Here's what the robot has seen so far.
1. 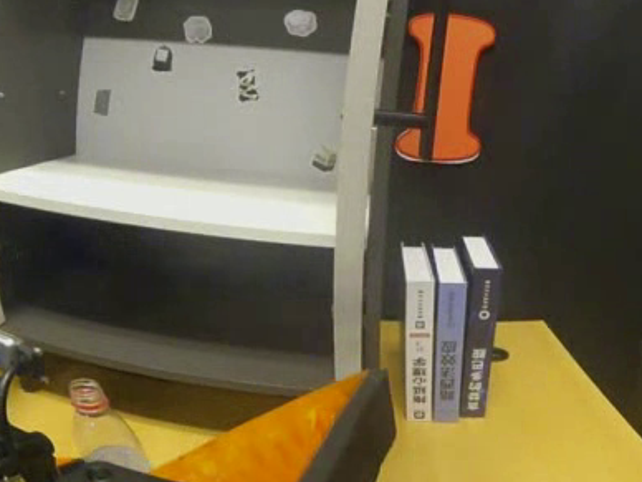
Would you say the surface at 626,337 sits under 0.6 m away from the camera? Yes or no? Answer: no
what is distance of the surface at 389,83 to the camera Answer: In this image, the depth of the surface at 389,83 is roughly 0.441 m.
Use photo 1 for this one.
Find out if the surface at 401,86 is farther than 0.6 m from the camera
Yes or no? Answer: yes
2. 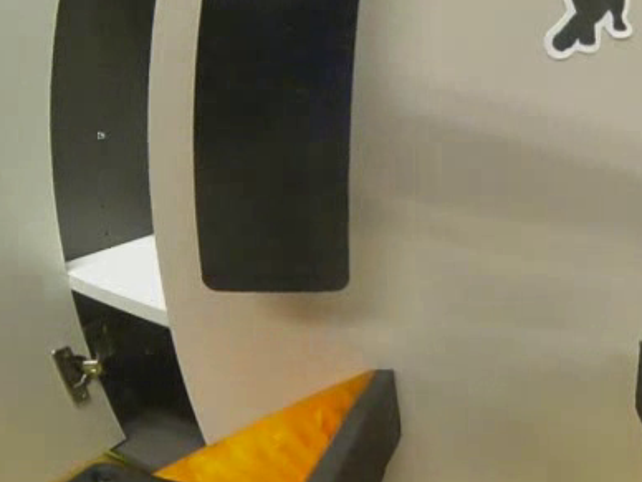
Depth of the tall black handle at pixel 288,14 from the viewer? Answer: In camera coordinates, the tall black handle at pixel 288,14 has a depth of 0.119 m.
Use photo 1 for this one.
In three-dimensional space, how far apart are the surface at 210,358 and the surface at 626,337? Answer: From the surface at 210,358 to the surface at 626,337 it is 0.847 m.
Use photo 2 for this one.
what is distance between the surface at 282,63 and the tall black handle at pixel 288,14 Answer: Measured point to point, the surface at 282,63 and the tall black handle at pixel 288,14 are 0.014 m apart.
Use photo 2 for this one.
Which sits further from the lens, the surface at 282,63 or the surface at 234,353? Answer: Out of the surface at 234,353 and the surface at 282,63, the one further from the camera is the surface at 234,353.
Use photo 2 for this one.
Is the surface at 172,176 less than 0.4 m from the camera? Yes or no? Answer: yes
